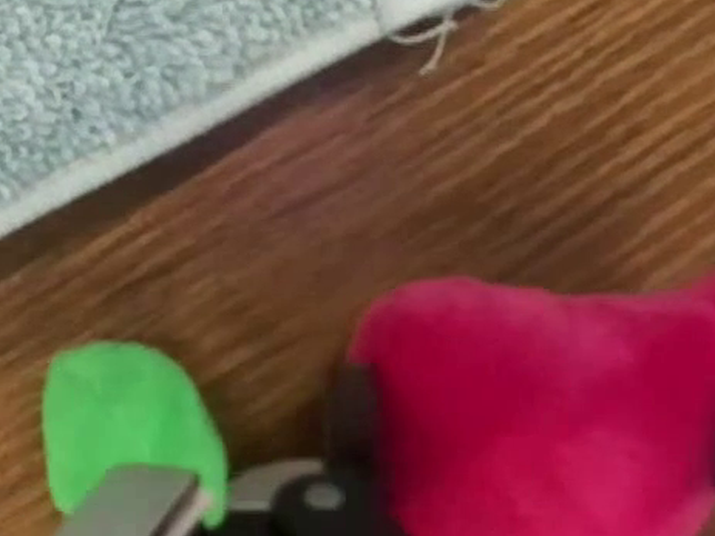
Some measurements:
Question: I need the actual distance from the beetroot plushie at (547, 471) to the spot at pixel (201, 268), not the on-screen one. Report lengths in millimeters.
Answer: About 69 mm

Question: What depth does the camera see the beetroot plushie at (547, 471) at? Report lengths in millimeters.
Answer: About 150 mm

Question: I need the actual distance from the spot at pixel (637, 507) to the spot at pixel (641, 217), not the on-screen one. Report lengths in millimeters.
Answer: About 58 mm

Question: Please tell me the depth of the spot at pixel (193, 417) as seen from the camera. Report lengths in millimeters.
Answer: About 177 mm

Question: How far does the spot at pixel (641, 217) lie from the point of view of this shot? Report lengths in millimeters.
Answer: About 192 mm

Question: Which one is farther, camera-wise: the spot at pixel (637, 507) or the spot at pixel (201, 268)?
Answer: The spot at pixel (201, 268)

